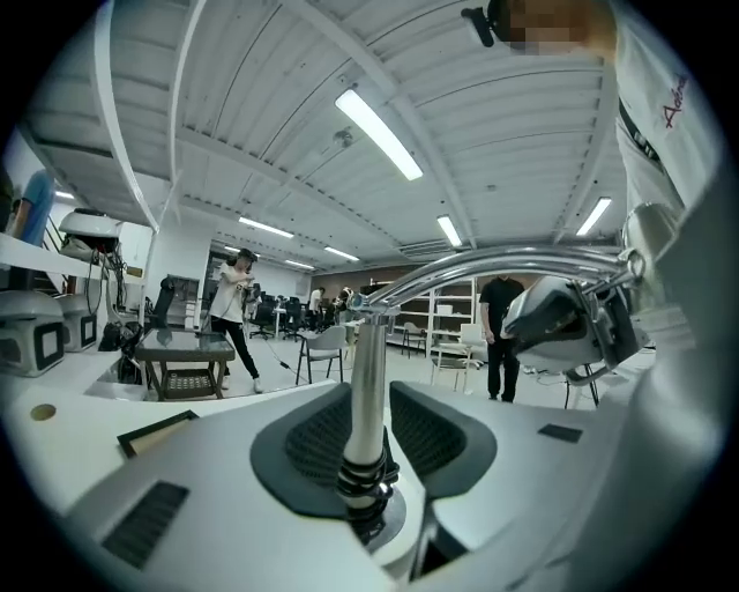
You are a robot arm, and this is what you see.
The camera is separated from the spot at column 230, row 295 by 1.52 m.
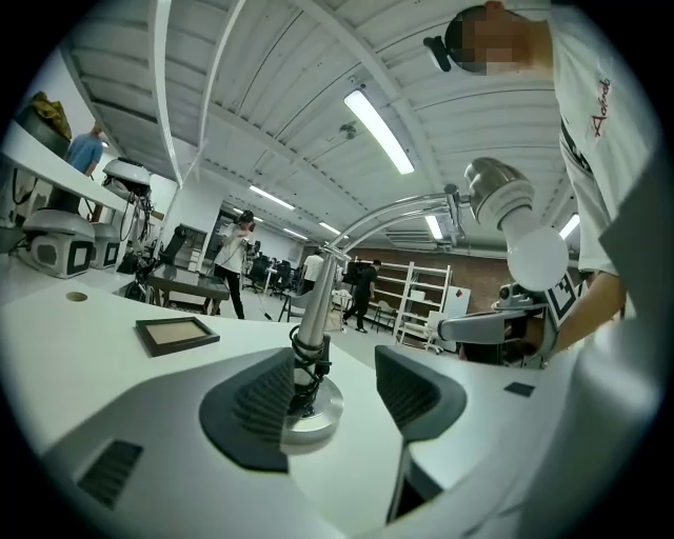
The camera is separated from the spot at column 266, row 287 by 4.77 m.
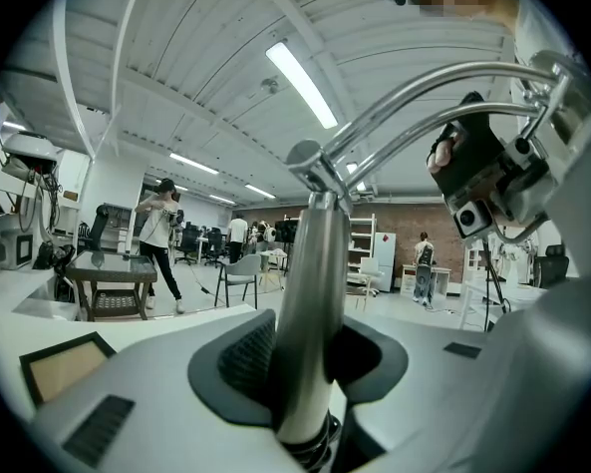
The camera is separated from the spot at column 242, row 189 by 4.81 m.
